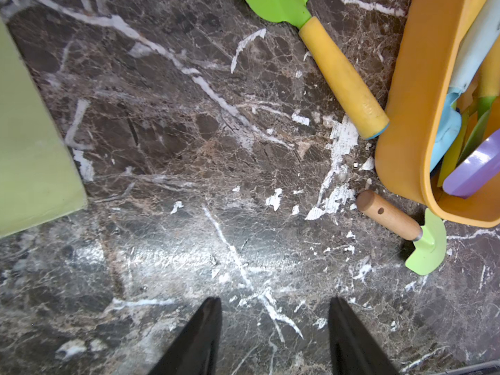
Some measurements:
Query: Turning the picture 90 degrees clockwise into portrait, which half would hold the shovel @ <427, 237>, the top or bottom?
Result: bottom
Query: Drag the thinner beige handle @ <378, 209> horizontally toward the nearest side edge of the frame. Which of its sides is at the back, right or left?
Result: left
